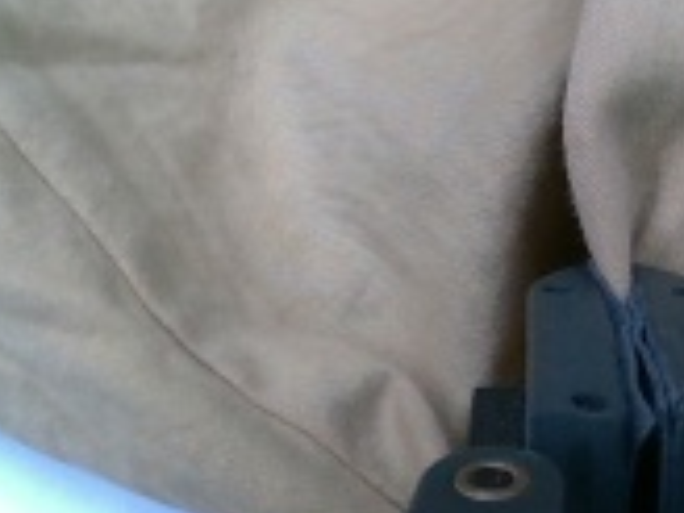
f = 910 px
> Pixel [310, 481] closer than pixel [673, 348]?
no
> Who is nearer to the camera, pixel [673, 331] or pixel [369, 118]?
pixel [673, 331]
> Does the gap between the lens and pixel [14, 319] exceed 7 centimeters?
yes
> Pixel [448, 419] is how far from the camera? (Unit: cm)
about 11.3 centimeters
> what depth is pixel [440, 323] at
(Unit: cm)
about 11.5 centimeters
> Measure pixel [369, 118] to pixel [310, 481], straight line. (Unit: cm)
about 5.0 centimeters
